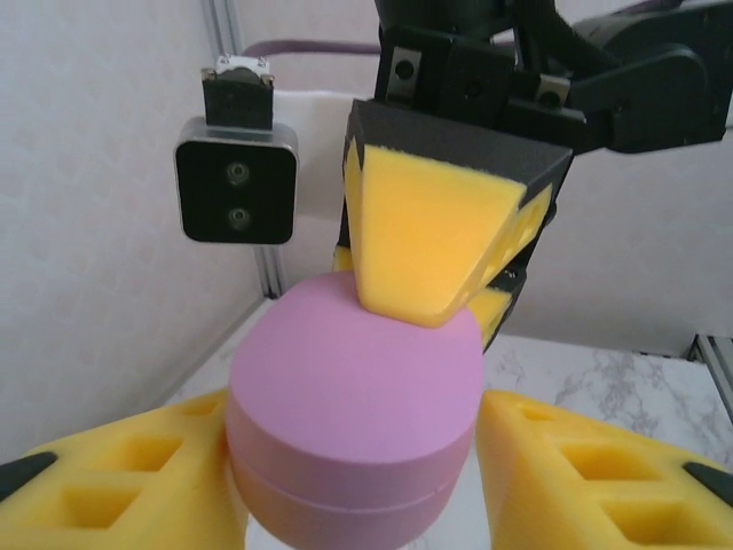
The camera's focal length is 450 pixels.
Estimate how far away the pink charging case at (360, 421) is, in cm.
6.5
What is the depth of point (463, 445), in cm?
6.3
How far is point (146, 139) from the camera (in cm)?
57.6
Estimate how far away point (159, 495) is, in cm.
5.2
